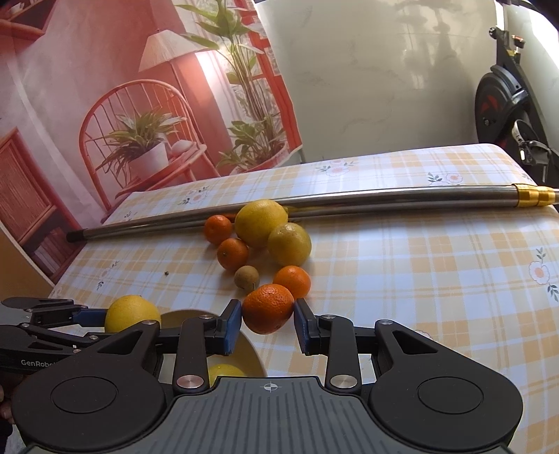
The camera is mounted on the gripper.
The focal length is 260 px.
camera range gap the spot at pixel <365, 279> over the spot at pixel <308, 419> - 0.19m.
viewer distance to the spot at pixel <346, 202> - 0.30m.
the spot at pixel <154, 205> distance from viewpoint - 0.54m.
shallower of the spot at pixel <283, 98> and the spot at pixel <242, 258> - The spot at pixel <242, 258>.
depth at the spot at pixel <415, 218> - 0.27m.
